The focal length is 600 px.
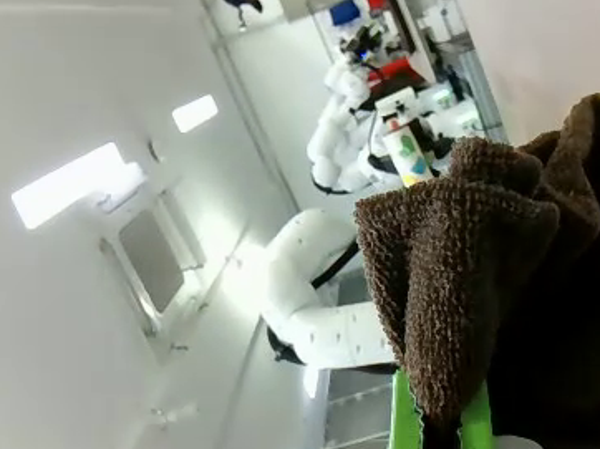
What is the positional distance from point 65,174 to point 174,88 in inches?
78.14

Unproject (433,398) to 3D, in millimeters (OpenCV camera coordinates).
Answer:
(27, 36, 118)

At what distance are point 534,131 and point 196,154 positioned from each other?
393.4 cm

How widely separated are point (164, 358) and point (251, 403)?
2.945 feet

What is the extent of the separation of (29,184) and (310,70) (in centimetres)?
440.3

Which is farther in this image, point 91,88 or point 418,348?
point 91,88

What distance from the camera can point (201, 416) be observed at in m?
3.187

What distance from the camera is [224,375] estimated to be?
11.907 ft

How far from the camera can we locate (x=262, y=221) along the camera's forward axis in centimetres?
541.5

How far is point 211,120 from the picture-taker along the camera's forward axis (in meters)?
5.209

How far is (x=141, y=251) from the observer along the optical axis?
3.269 metres

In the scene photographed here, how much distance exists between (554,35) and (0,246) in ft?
7.448

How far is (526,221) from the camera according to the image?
0.117m

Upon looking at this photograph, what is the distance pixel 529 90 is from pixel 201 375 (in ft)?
9.612

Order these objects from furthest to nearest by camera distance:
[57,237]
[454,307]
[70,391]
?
[57,237] → [70,391] → [454,307]

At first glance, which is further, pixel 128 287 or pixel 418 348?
pixel 128 287

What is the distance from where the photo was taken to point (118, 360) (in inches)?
106.59

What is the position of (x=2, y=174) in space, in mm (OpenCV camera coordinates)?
(-1286, -216, 2398)

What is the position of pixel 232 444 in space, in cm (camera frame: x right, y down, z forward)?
(-39.7, 128.0, 335.0)

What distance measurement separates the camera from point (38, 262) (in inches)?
96.33

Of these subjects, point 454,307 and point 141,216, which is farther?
point 141,216

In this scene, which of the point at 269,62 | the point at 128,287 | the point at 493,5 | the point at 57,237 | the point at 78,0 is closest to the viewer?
the point at 493,5

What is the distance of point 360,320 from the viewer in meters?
1.013
